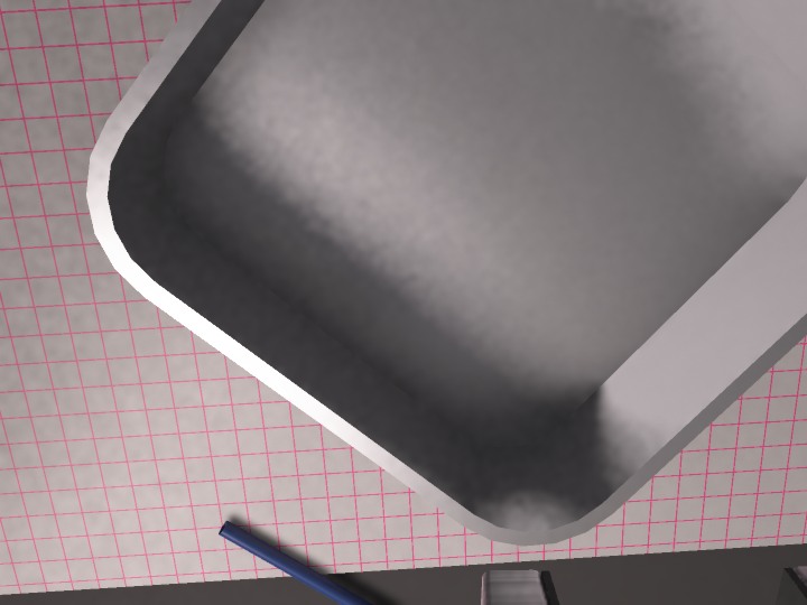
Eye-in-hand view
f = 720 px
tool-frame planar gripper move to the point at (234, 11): left 3 inches, up 3 inches
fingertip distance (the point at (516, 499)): 5 inches
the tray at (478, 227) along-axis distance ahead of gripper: 6 inches
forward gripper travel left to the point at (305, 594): 6 inches
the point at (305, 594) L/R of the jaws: left
